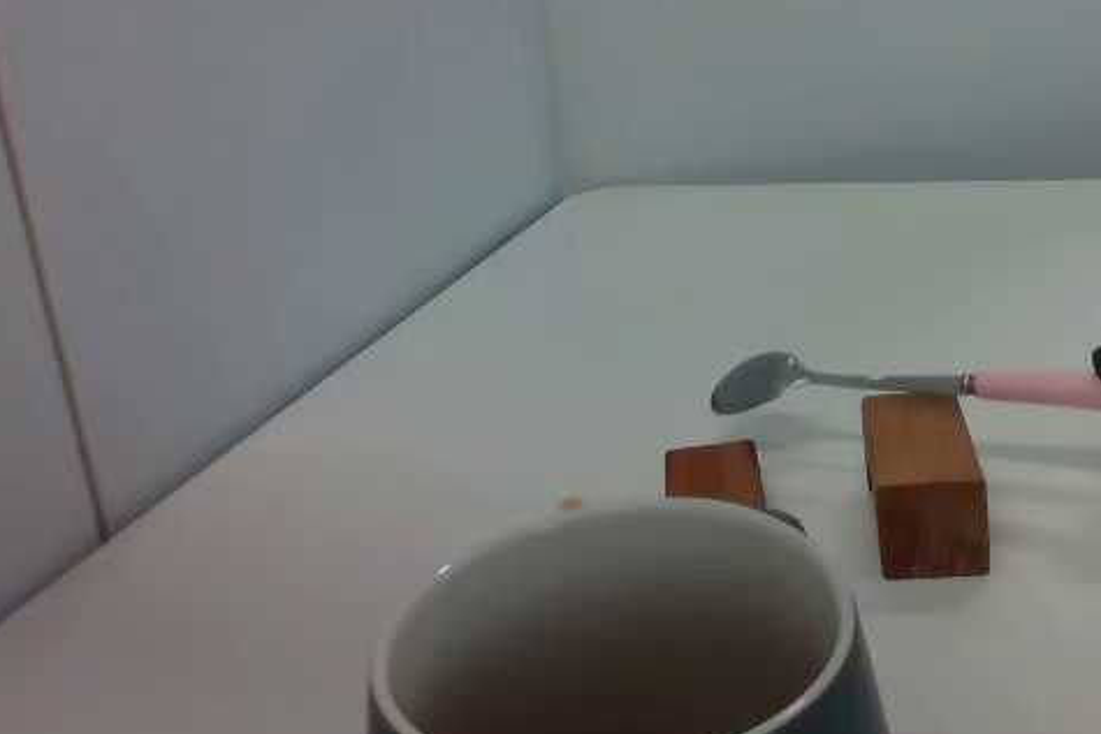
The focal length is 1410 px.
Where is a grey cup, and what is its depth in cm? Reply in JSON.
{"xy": [664, 654], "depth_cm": 25.4}
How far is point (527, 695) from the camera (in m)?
0.248
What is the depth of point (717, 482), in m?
0.421
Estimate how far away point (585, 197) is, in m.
0.799
